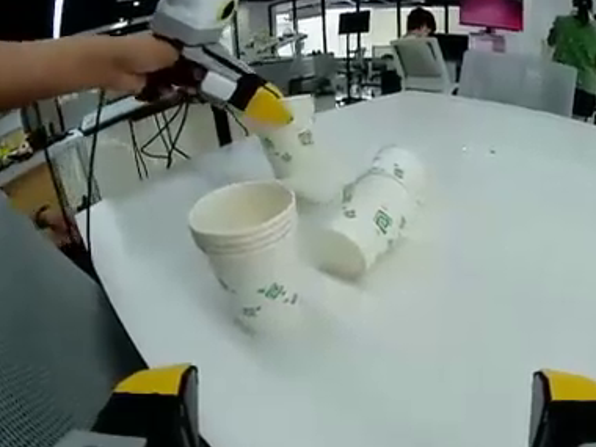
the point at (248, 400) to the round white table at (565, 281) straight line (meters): 0.287
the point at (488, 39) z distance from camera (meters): 2.277
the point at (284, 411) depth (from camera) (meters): 0.186
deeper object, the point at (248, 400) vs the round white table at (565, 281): round white table at (565, 281)
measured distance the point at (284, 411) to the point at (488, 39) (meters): 3.219
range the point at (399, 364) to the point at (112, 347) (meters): 0.252
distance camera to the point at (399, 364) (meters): 0.204
